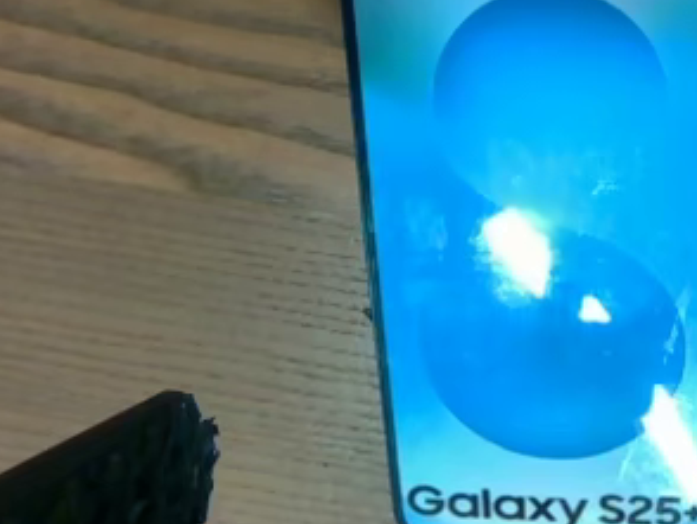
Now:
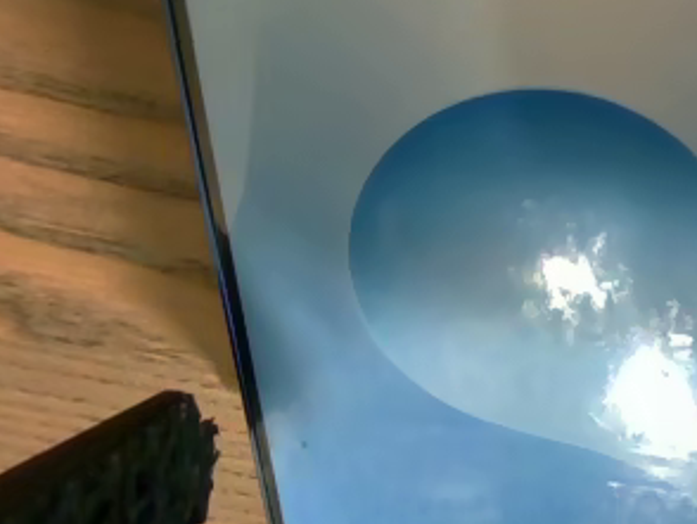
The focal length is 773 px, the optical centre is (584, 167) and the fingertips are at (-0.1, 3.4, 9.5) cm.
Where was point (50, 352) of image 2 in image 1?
[212, 202]
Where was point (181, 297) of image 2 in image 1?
[296, 155]
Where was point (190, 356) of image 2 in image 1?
[300, 198]
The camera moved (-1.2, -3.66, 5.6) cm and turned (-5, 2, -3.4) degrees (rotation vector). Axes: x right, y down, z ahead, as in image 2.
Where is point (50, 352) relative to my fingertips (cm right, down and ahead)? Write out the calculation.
Same point in image 1: (212, 202)
Lens distortion: small
Without the rotation = (212, 202) rotated by (5, -2, 3.4) degrees = (178, 111)
Shift in y = 111 - 352 = -241 px
Pixels from centre = 111 - 167 = -56 px
Depth = (focal length * move down - pixels from centre * move ahead) / shift = (773 * (-3.66) - (-56) * 5.6) / (-241) = (-2829.18 - (-313.6)) / (-241) = -2515.58 / (-241) = 10.4 cm
Right of the camera = (x - centre x) * depth / focal length = (50 - 584) * 10.4 / 773 = -7.2 cm
Down from the camera = (y - centre y) * depth / focal length = (352 - 167) * 10.4 / 773 = 2.5 cm
Offset = (right, down, depth) - fingertips = (-7.2, 2.5, 10.4) - (-0.1, 3.4, 9.5) = (-7.1, -0.9, 0.9) cm
Between the fingers? no
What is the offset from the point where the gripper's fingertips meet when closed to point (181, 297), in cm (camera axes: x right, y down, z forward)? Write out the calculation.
Same point in image 1: (296, 155)
Lens distortion: small
Without the rotation = (296, 155) rotated by (5, -2, 3.4) degrees = (266, 68)
Shift in y = 68 - 297 = -229 px
Pixels from centre = 68 - 167 = -99 px
Depth = (focal length * move down - pixels from centre * move ahead) / shift = (773 * (-3.66) - (-99) * 5.6) / (-229) = (-2829.18 - (-554.4)) / (-229) = -2274.78 / (-229) = 9.9 cm
Right of the camera = (x - centre x) * depth / focal length = (181 - 584) * 9.9 / 773 = -5.2 cm
Down from the camera = (y - centre y) * depth / focal length = (297 - 167) * 9.9 / 773 = 1.7 cm
Offset = (right, down, depth) - fingertips = (-5.2, 1.7, 9.9) - (-0.1, 3.4, 9.5) = (-5.1, -1.7, 0.4) cm
Between the fingers? no
